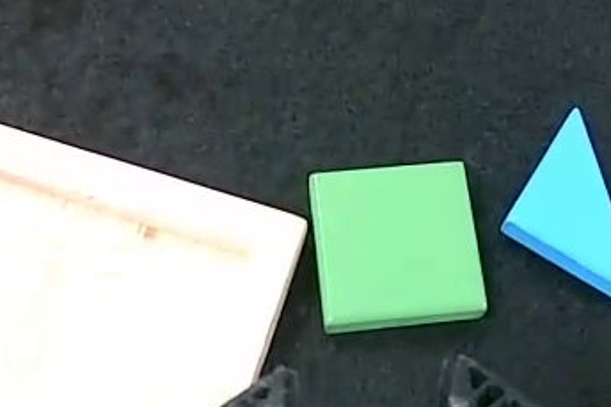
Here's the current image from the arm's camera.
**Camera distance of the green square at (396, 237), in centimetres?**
Roughly 18 centimetres.

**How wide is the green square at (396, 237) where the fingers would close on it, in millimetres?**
Around 35 millimetres, I'd say.

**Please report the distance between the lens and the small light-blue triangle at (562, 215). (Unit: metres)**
0.18 metres, roughly.

